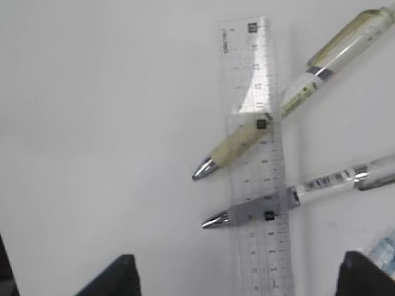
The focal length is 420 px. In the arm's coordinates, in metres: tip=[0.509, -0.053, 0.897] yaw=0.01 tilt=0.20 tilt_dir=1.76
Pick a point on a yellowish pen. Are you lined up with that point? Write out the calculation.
Yellowish pen: pixel (308, 82)
Spot straight below the gripper: (239, 179)
Offset right in the image ≈ 0.037 m
Offset up in the image ≈ 0.051 m
Image right, in the arm's axes = (cos(yaw), sin(yaw)) = (cos(0.01), sin(0.01)) = (1.000, 0.010)
Image up, in the arm's axes = (-sin(yaw), cos(yaw)) = (-0.010, 1.000)
Move = offset right · image right + offset up · image up = 0.037 · (1.000, 0.010) + 0.051 · (-0.010, 1.000) = (0.036, 0.051) m
Goal = tip + move = (0.509, -0.053) + (0.036, 0.051) = (0.545, -0.002) m
Distance to move = √(0.036² + 0.051²) = 0.062 m
Lined up (within 0.02 m)? 0.062 ≥ 0.02, so no
